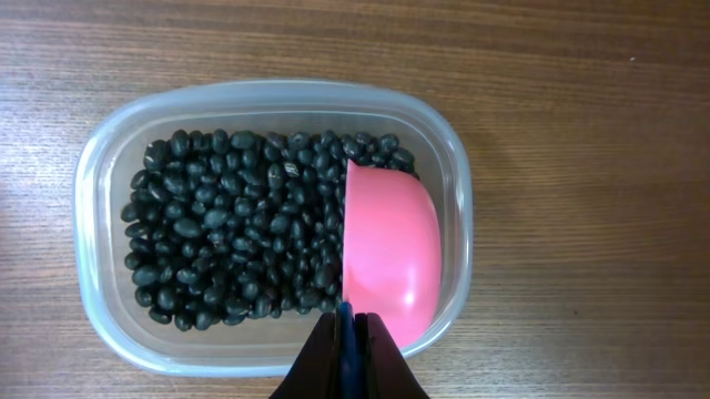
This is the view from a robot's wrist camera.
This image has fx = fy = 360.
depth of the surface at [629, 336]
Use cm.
The camera is 24.7 centimeters from the surface at [629, 336].
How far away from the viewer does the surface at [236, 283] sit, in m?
Approximately 0.169 meters.
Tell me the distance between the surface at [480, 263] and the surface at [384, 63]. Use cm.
About 14.1 centimeters apart.
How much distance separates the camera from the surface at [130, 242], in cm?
It's about 15.6 centimeters away.
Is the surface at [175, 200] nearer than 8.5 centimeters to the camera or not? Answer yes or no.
no
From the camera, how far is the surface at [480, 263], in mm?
Roughly 234 millimeters from the viewpoint.
